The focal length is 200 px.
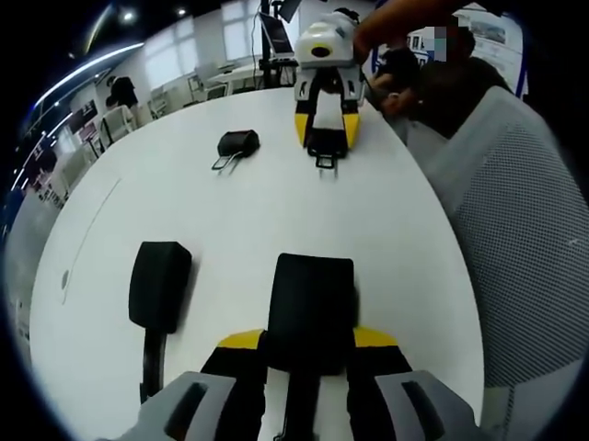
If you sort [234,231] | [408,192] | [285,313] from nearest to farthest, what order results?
1. [285,313]
2. [234,231]
3. [408,192]

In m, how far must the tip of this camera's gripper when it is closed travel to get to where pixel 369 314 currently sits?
0.04

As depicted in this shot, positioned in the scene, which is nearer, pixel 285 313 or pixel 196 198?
pixel 285 313

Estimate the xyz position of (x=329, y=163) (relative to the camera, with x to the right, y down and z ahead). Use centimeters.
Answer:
(3.1, -8.2, 21.9)

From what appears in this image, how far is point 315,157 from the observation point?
22.9 cm

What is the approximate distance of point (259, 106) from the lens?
1.235ft

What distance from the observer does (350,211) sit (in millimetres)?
177

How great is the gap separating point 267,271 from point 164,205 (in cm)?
16.6

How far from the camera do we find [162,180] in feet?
0.75

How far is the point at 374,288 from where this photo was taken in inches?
5.30

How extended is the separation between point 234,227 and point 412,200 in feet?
0.60

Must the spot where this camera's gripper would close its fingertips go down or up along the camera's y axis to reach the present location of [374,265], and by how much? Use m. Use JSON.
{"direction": "up", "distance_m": 0.033}

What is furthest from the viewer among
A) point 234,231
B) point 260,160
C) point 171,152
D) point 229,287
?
point 171,152

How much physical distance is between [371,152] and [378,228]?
12.9cm

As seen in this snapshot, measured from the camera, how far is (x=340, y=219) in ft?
0.57

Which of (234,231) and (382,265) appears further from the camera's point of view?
(234,231)

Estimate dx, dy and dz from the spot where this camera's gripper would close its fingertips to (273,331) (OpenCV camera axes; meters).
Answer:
(-0.019, -0.007, -0.022)

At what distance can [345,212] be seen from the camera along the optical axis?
0.18m

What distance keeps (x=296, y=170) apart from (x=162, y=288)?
0.18 metres

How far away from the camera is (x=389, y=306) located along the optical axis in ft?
0.41

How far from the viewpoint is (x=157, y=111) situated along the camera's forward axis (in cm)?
231.4

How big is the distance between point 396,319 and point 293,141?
25.3 cm

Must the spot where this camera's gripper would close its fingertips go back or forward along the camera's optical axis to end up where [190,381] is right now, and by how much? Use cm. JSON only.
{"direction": "back", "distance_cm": 6.8}

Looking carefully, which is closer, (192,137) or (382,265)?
(382,265)

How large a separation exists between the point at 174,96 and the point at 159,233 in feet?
14.07

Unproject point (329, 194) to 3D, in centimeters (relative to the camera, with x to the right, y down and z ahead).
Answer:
(2.7, -3.9, 19.1)

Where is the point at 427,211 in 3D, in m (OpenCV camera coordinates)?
(0.132, -0.023, 0.176)
